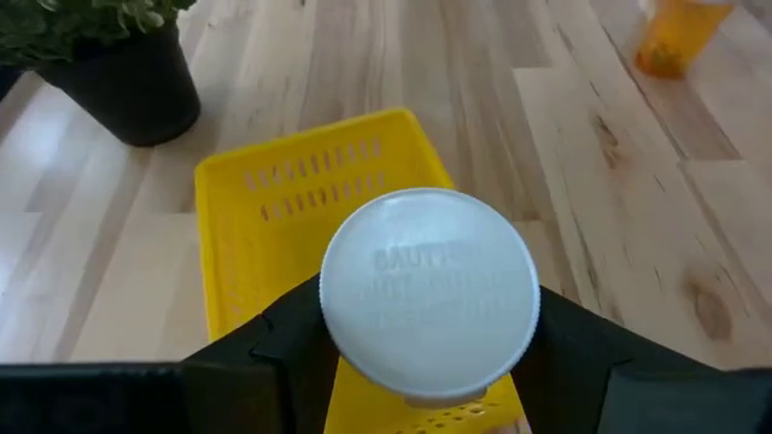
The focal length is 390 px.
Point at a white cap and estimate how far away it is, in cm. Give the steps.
Position in the image: (430, 282)
Endpoints: (331, 243), (528, 342)
Size in the image = √((528 − 331)² + (342 − 243)²) = 220 px
Actual size ≈ 4.3 cm
Depth = focal length × actual size ÷ size in the image = 390 × 4.3 ÷ 220 = 7.6 cm
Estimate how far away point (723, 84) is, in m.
0.292
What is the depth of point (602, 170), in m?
0.252
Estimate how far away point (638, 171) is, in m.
0.251
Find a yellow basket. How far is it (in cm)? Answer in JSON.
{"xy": [282, 188], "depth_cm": 21.1}
